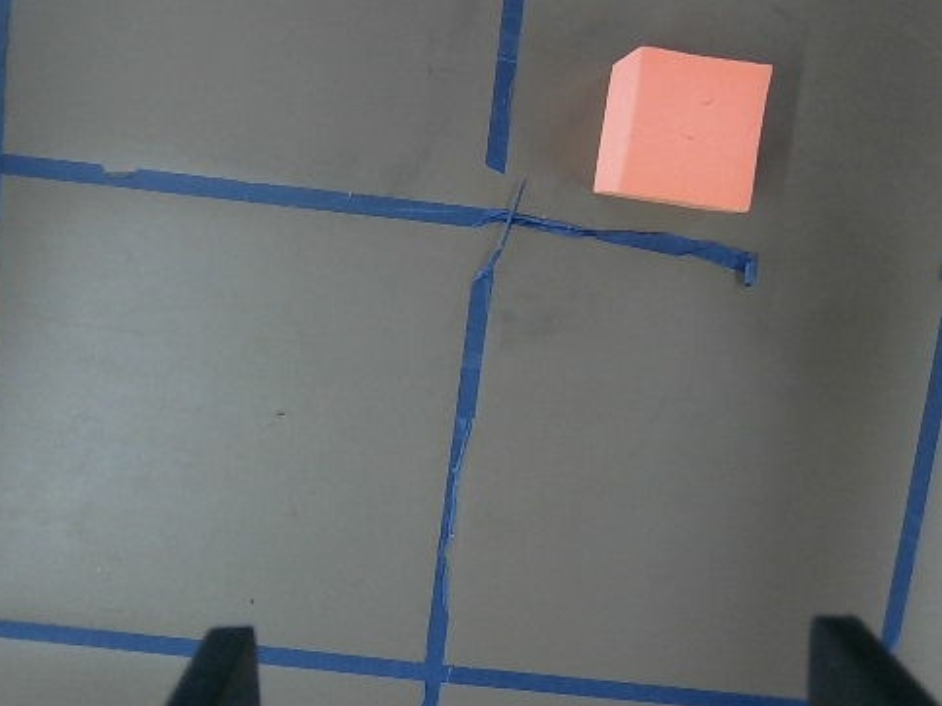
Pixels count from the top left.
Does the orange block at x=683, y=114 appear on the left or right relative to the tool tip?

right

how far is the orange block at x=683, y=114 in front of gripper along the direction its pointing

~0.240 meters

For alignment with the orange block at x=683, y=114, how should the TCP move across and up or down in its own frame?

right by 0.081 meters / up by 0.120 meters

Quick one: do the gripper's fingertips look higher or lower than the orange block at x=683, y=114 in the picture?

lower

